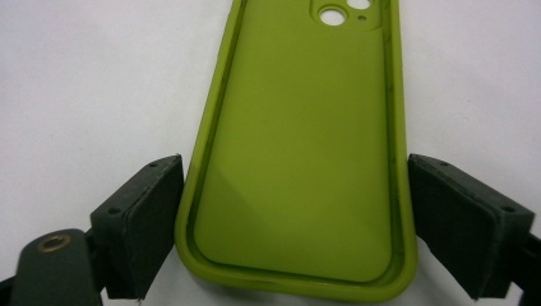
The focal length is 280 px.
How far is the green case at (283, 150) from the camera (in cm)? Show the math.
True span ≈ 6.7 cm
Edges: (194, 150), (405, 150)
Span in the image = 405 − 194 = 211 px
Distance = focal length × true span ÷ span in the image = 280 × 6.7 ÷ 211 = 8.9 cm
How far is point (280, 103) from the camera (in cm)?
10.1
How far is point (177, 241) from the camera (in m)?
0.079
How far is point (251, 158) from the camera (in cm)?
9.3
